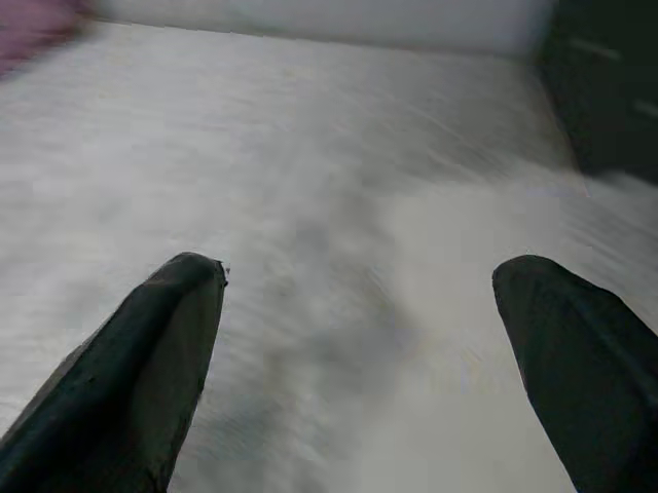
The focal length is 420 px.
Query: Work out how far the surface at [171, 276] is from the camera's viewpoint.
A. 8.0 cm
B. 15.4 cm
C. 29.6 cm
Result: A
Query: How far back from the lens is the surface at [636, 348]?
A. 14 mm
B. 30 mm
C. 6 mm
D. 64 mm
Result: D
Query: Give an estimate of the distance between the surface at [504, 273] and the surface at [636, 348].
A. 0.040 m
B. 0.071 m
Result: A
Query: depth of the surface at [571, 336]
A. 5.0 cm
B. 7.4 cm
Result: B
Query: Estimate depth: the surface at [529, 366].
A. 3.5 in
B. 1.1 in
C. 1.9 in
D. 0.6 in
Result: A
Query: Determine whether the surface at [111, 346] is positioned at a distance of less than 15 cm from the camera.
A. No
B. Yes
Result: B
